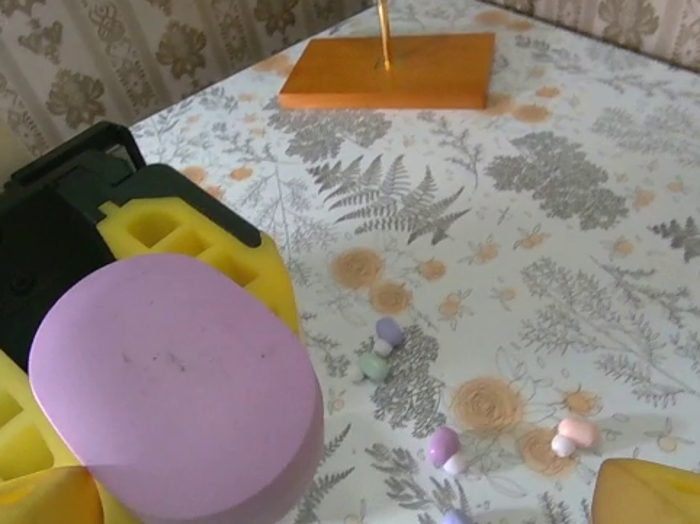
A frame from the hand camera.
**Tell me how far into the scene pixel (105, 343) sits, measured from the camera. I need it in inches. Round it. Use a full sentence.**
Looking through the camera, pixel (105, 343) is about 4 inches away.

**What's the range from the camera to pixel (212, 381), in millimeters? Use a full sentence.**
The distance from the camera to pixel (212, 381) is 93 millimeters.

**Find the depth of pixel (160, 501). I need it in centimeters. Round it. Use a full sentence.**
The distance from the camera to pixel (160, 501) is 8 centimeters.

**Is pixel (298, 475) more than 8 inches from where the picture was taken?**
No.

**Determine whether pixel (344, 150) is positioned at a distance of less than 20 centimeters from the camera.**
No.

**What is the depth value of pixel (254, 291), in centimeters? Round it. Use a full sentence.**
Along the camera's viewing axis, pixel (254, 291) is 13 centimeters out.

